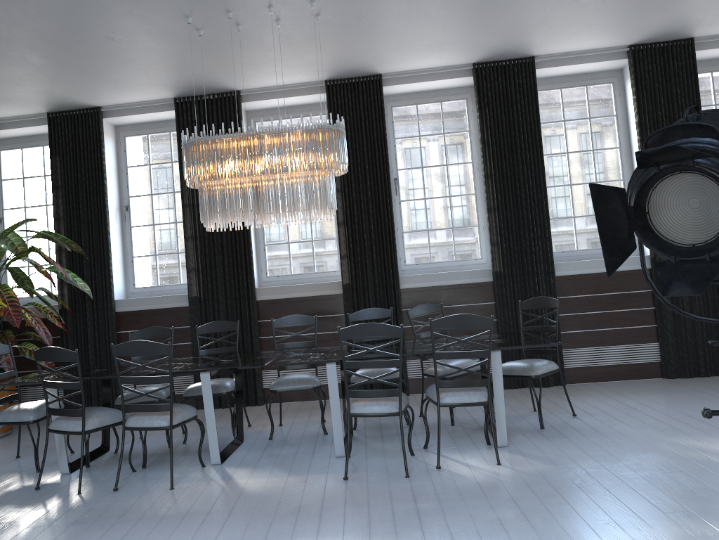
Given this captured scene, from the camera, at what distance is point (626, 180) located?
21.5 feet

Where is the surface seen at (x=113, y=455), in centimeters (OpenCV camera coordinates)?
(-195, 166, 492)

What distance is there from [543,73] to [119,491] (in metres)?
5.46

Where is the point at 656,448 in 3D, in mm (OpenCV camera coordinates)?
(1878, 1289, 3940)

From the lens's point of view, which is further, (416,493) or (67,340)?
(67,340)

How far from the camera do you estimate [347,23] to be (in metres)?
5.09

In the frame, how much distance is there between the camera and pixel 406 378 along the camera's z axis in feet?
20.7

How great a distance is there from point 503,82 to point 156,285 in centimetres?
436

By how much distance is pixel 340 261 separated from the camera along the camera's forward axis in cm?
641

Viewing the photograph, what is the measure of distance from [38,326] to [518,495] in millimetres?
4595

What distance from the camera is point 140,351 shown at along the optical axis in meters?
4.00

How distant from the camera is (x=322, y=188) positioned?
181 inches

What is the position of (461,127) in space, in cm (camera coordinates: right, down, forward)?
(111, -128, 678)

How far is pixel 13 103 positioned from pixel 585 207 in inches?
238

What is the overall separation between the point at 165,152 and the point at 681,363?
5.88 meters

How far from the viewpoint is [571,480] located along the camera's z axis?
3503 mm

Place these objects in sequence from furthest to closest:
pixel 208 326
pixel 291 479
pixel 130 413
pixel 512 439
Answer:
pixel 130 413 > pixel 208 326 > pixel 512 439 > pixel 291 479

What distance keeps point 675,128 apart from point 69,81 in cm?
583

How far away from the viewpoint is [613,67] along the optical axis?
6514 mm

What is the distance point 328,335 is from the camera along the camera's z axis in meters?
6.47

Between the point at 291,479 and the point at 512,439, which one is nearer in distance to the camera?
the point at 291,479

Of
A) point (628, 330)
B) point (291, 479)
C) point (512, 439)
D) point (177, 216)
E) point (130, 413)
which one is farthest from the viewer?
point (177, 216)

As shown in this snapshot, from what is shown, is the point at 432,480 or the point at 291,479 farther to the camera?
the point at 291,479
